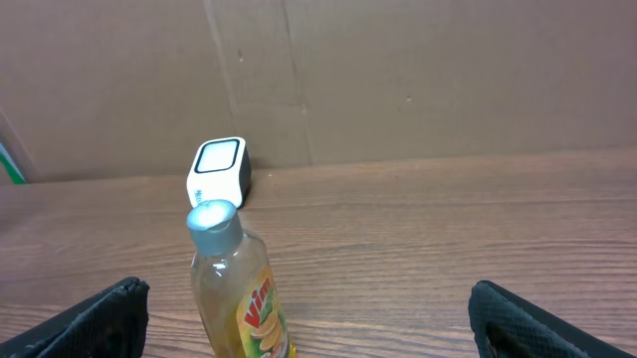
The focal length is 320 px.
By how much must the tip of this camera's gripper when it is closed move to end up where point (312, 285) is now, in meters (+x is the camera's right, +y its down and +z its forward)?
(-0.004, 0.085, 0.262)

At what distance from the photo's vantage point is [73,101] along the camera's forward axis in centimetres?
72.1

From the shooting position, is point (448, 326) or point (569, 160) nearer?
point (448, 326)

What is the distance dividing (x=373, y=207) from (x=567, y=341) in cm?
42.3

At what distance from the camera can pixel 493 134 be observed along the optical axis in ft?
1.860

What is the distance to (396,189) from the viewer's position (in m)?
0.517

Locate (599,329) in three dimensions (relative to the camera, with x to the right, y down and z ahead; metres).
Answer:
(0.232, 0.124, 0.262)

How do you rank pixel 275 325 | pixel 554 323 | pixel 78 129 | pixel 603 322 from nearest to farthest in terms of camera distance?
1. pixel 554 323
2. pixel 275 325
3. pixel 603 322
4. pixel 78 129

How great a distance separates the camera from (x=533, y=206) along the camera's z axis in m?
0.423

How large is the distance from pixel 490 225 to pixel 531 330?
0.375m

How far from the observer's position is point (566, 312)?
0.279 m

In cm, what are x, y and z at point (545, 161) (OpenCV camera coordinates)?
(37.8, -2.7, 52.6)

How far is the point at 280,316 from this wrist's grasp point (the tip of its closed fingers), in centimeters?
17.3

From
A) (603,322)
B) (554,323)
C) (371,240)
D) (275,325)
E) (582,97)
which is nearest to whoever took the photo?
(554,323)

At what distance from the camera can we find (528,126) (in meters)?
0.549

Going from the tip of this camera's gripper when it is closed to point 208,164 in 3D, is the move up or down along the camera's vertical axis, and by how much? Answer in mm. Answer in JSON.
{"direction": "up", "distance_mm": 57}

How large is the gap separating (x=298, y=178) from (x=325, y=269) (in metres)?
0.265

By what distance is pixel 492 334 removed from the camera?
8.4 cm

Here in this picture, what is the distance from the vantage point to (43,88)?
718 millimetres

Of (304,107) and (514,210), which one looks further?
(304,107)

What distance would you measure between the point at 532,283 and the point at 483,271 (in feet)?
0.144

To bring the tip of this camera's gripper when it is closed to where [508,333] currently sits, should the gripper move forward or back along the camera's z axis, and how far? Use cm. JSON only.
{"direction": "back", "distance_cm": 1.8}

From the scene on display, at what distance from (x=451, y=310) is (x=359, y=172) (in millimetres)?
328

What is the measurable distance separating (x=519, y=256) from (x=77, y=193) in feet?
2.805

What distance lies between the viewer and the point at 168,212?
569mm

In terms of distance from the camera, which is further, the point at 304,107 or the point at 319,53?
the point at 304,107

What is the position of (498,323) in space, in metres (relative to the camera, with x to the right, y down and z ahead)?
(0.046, 0.037, 0.081)
